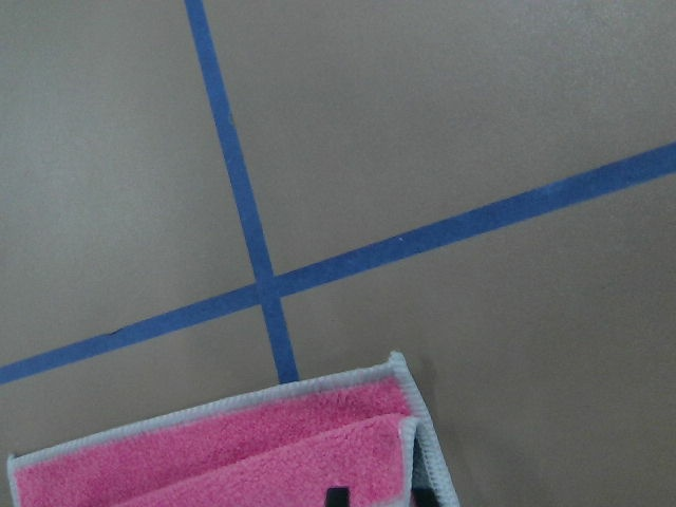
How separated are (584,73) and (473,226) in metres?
0.069

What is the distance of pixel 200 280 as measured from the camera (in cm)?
23.8

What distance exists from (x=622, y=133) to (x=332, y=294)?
0.127 meters

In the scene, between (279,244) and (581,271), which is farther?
(279,244)

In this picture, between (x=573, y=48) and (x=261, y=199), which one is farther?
(x=261, y=199)

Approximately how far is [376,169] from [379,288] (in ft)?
0.167

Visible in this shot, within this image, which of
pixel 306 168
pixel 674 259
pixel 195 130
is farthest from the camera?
pixel 195 130

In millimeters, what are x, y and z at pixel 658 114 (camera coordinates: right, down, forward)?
(113, -48, 171)

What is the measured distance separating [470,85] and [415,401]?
12.9 cm

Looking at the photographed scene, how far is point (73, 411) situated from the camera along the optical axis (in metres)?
0.264

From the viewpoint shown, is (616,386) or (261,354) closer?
(616,386)

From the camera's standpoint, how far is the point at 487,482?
18.5 centimetres

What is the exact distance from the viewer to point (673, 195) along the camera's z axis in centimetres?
16.8

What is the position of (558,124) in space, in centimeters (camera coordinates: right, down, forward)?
(8.3, -4.8, 18.3)

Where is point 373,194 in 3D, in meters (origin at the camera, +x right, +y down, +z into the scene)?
(0.015, -0.024, 0.208)

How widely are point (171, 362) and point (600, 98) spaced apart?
22.0 cm

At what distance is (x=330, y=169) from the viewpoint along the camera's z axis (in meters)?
0.216

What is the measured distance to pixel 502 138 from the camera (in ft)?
0.622

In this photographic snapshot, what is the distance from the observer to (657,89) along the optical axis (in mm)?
171

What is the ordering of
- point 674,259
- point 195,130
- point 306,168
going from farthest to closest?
point 195,130, point 306,168, point 674,259

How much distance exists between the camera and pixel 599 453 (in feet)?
0.564

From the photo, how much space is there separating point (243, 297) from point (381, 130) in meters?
0.099

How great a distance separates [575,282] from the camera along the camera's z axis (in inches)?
7.00
